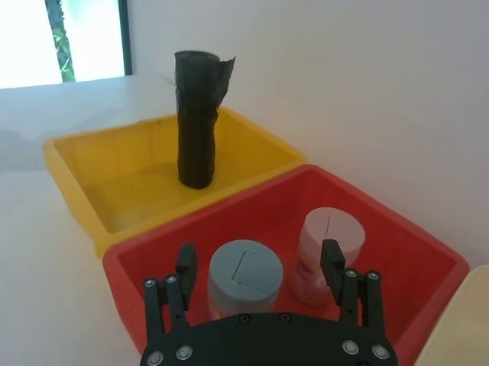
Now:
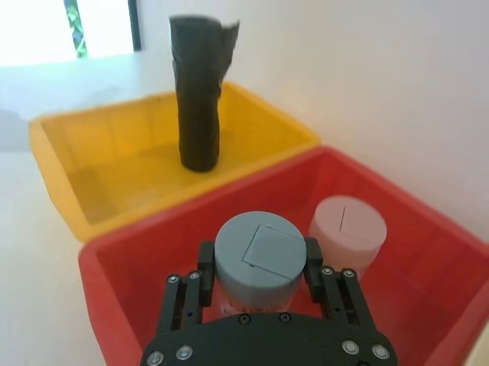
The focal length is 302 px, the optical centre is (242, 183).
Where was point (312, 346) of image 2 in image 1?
on the gripper
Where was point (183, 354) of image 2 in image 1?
on the gripper
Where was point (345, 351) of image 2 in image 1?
on the gripper
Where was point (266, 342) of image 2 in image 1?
on the gripper
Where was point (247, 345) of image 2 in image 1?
on the gripper
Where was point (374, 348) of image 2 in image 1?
on the gripper
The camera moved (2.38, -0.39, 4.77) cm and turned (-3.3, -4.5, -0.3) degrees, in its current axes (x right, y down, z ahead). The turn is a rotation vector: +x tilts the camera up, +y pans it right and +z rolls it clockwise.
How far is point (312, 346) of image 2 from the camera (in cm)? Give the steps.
Match in image 1: it moves with the camera, so can't triangulate
Estimated depth ≈ 10.4 cm
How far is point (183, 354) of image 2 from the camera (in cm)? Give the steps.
Match in image 1: it moves with the camera, so can't triangulate
Estimated depth ≈ 10.3 cm
